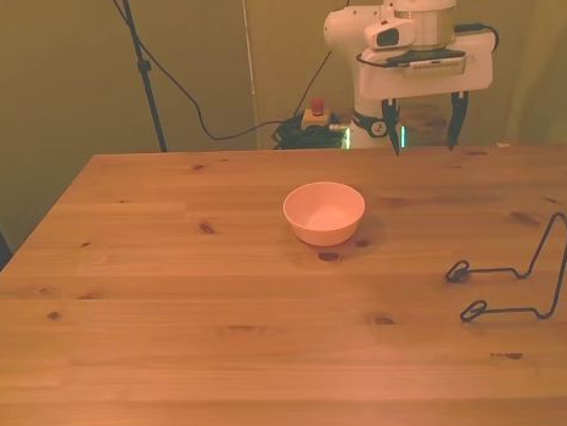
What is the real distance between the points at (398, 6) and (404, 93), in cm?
12.3
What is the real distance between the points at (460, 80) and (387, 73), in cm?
10.9
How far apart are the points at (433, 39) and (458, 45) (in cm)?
5.1
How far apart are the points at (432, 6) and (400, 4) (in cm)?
4.5
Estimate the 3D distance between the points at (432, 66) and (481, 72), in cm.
7.2
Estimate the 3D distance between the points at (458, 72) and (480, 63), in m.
0.032
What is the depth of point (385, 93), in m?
0.721
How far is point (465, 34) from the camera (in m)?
0.694
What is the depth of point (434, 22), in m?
0.648
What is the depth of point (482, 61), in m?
0.697
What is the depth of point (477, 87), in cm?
71.5
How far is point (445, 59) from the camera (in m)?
0.699
